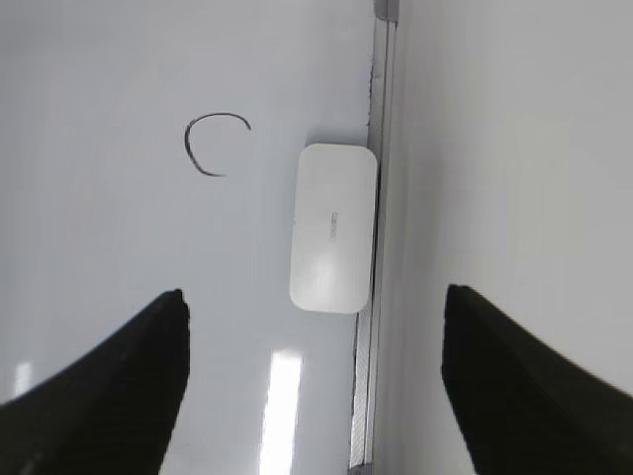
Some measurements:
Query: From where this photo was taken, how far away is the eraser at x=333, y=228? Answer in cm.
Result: 39.9 cm
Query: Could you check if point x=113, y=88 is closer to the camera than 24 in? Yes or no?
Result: yes
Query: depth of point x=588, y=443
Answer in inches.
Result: 2.4 in
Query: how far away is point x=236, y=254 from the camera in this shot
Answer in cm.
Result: 40.4 cm
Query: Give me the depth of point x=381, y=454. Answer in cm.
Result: 39.0 cm
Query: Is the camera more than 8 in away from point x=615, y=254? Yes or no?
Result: yes
